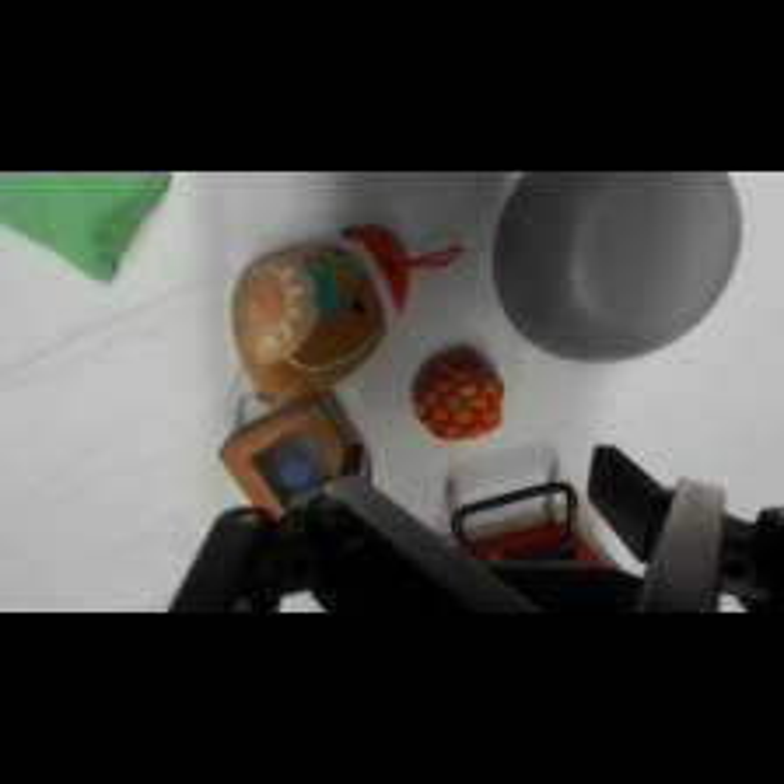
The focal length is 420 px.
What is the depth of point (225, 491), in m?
0.365
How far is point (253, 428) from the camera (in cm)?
32.7
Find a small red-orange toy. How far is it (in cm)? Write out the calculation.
Position in the image: (460, 397)
Opposite edges: (414, 395), (502, 395)
Size in pixels = 502 - 414 = 88 px
Real size ≈ 6.4 cm
Depth = focal length × real size / size in pixels = 420 × 6.4 / 88 = 30.5 cm
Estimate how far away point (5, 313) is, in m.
0.312
